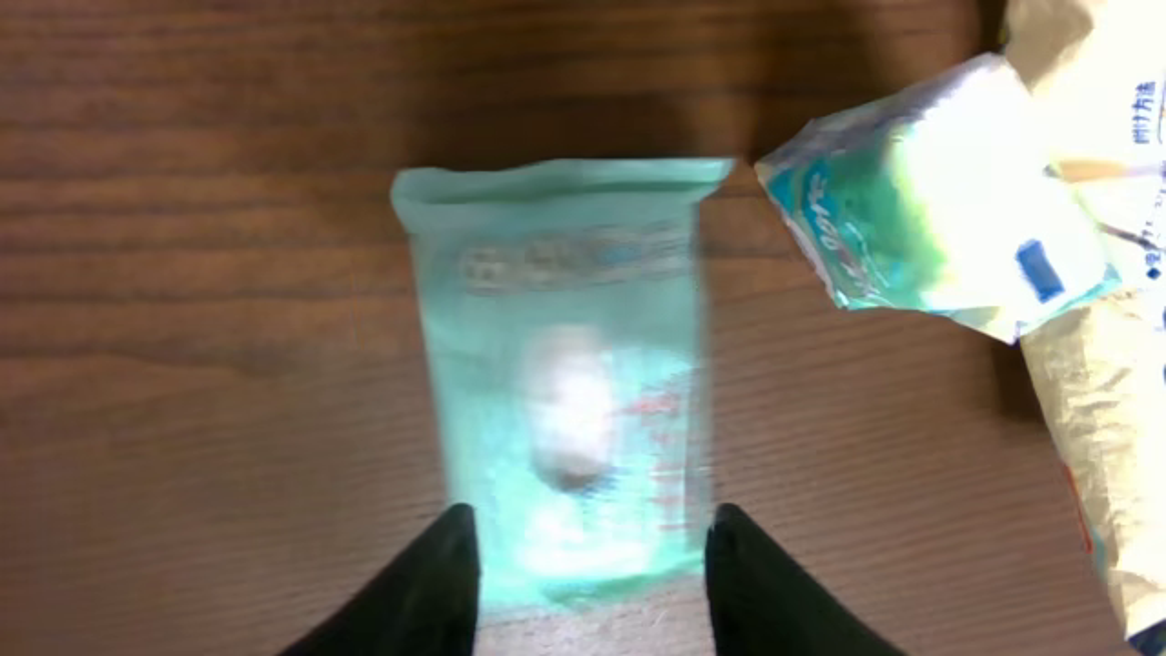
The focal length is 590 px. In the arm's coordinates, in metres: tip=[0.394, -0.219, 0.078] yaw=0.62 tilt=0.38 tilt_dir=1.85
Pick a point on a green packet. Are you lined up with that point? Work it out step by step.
Green packet: pixel (560, 401)
Where the gripper would land: (548, 417)
Gap right in the picture ≈ 0.003 m
Gap up in the picture ≈ 0.005 m
Picture right, in the arm's axes = (cos(yaw), sin(yaw)) = (cos(0.62), sin(0.62)) = (0.814, 0.581)
Picture up, in the arm's axes = (-sin(yaw), cos(yaw)) = (-0.581, 0.814)
Move = gap right × picture right + gap up × picture up = 0.003 × (0.814, 0.581) + 0.005 × (-0.581, 0.814) = (0.000, 0.006) m
Goal = tip + move = (0.394, -0.219) + (0.000, 0.006) = (0.394, -0.213) m
Length of the move = √(0.000² + 0.006²) = 0.006 m
Lined up (within 0.02 m)? 0.006 < 0.02, so yes
